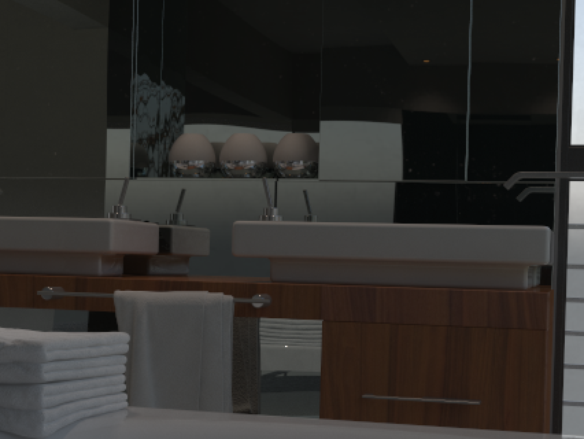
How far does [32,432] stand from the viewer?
1.74m

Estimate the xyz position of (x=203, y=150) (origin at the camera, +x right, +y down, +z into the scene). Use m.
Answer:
(-0.25, -0.20, 3.46)

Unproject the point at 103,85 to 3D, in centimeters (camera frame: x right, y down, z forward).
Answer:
(-54, -38, 347)

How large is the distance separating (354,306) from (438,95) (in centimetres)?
72

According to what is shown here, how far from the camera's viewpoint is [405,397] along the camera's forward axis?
9.12ft

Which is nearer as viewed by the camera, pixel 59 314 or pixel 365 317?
pixel 365 317

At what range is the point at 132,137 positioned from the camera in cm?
346

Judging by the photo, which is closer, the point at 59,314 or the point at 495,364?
the point at 495,364

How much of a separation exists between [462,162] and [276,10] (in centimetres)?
78

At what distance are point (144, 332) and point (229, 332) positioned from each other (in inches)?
8.1

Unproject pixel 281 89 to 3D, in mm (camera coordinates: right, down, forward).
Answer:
(-32, -378, 3589)

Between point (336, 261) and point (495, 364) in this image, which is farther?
point (336, 261)

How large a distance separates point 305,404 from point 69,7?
1.39m

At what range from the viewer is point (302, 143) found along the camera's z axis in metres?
3.39

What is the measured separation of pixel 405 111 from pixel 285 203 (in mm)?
407

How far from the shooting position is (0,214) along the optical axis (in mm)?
3549

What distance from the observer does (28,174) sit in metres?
3.51

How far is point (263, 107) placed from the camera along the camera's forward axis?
3.60 meters

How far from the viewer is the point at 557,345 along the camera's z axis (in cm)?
318

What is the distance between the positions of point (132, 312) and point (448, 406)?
767 millimetres

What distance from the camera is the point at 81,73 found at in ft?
11.4
